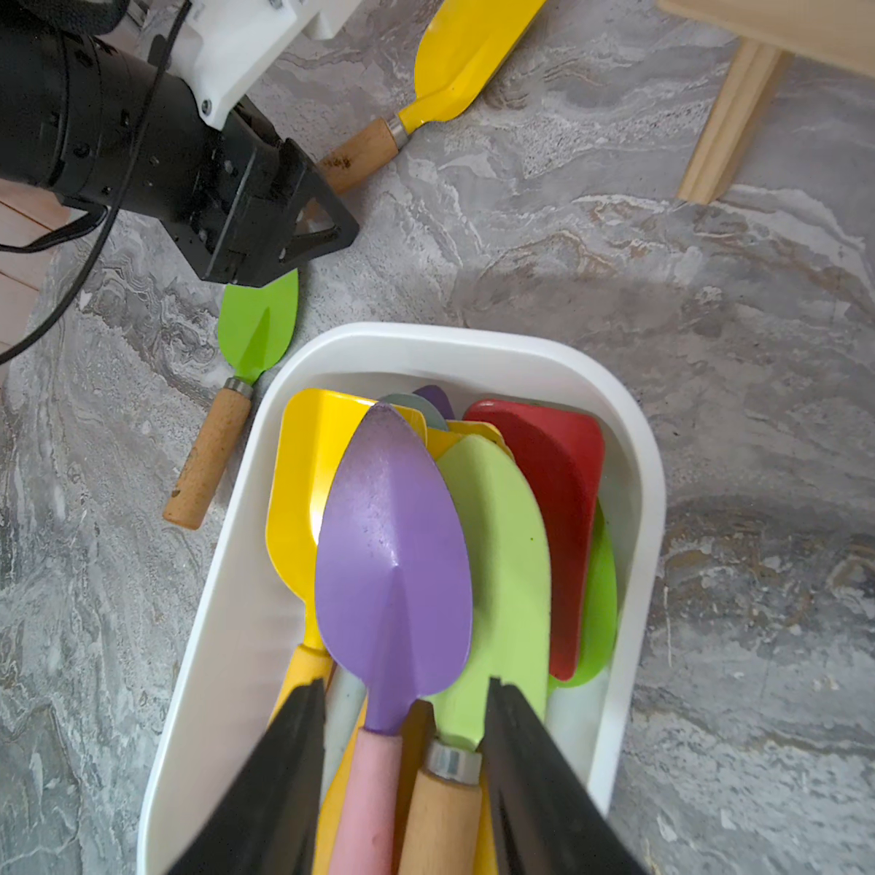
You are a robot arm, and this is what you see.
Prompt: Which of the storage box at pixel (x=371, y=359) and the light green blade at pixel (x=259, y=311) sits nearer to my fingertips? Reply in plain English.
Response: Closest is the storage box.

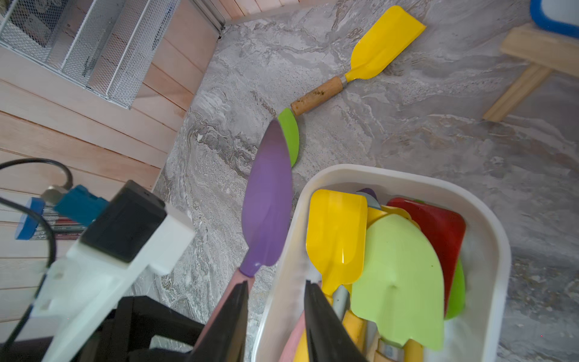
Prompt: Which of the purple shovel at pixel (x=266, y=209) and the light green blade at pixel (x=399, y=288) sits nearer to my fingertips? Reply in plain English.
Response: Closest is the purple shovel.

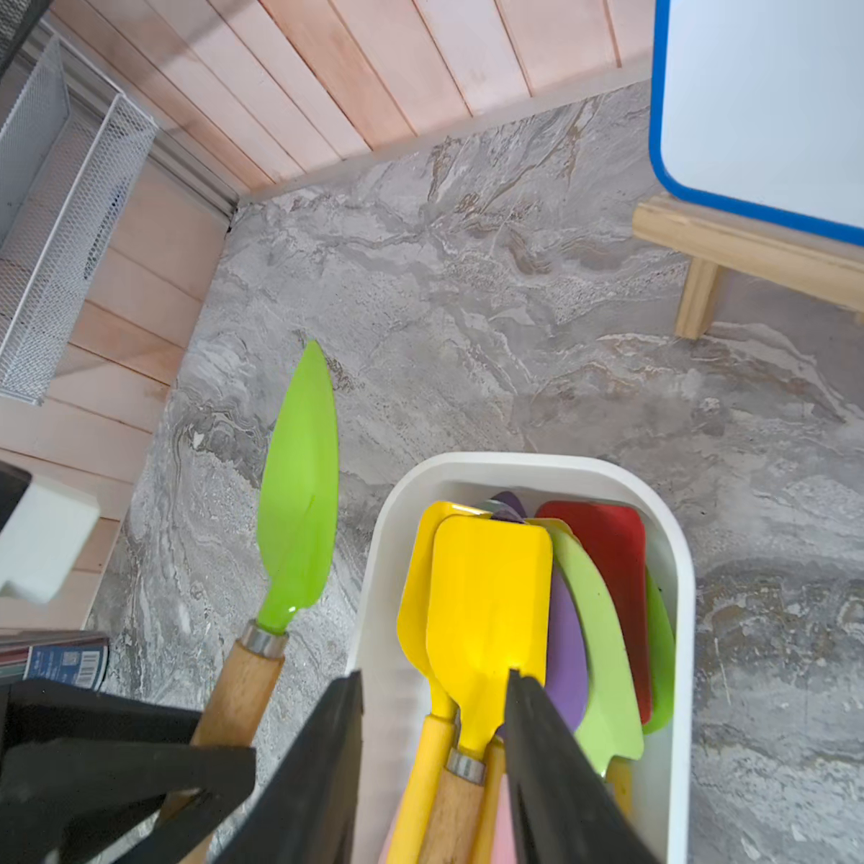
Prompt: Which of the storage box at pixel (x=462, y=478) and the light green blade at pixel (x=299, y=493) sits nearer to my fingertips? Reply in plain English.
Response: Closest is the light green blade.

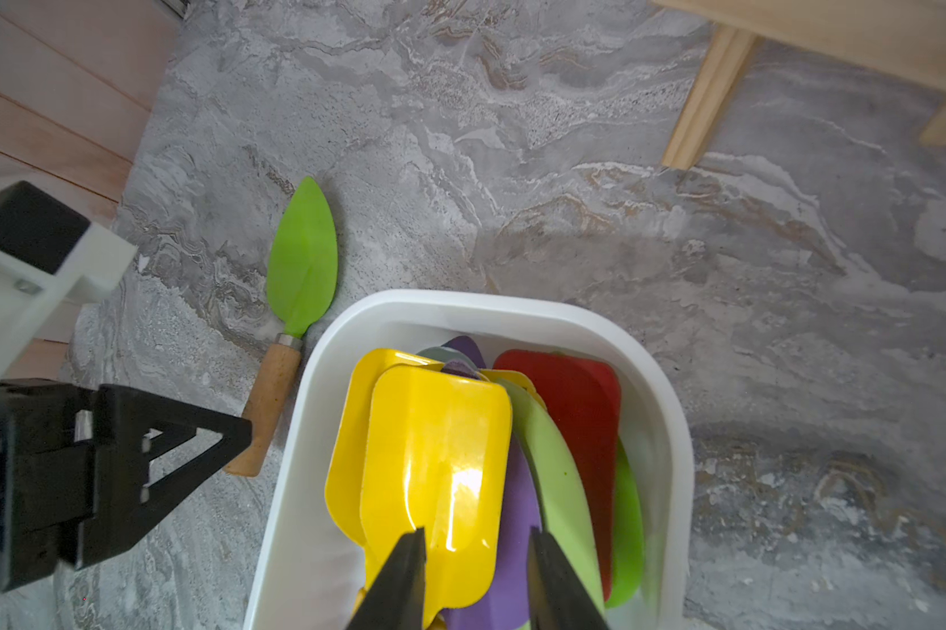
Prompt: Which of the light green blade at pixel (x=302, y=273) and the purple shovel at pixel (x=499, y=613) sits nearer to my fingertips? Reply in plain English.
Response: Closest is the purple shovel.

